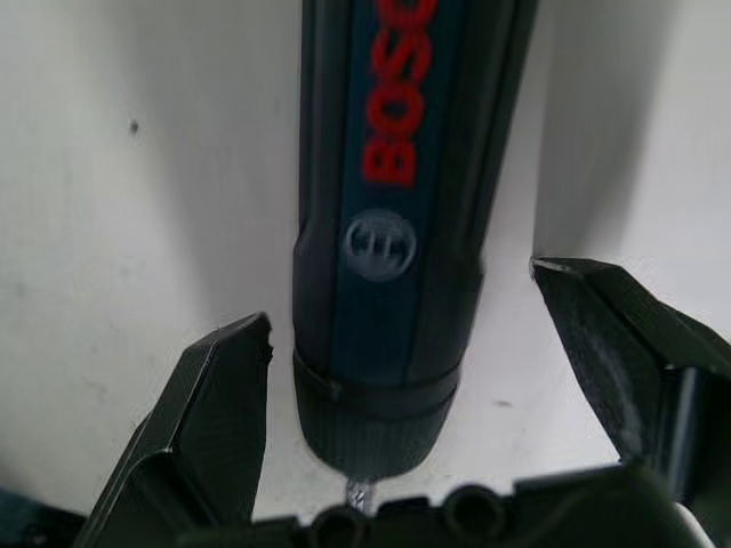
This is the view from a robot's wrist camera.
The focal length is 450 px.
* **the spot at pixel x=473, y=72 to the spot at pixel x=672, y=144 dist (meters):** 0.05
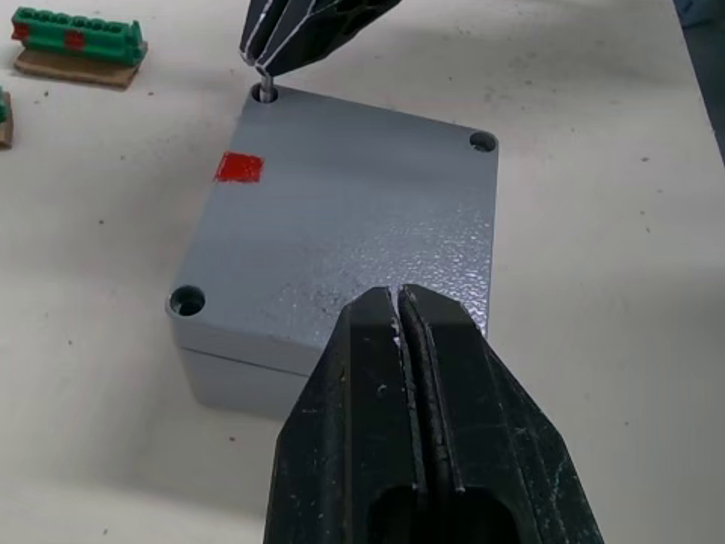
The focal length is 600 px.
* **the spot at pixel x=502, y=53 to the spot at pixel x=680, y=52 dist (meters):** 0.10
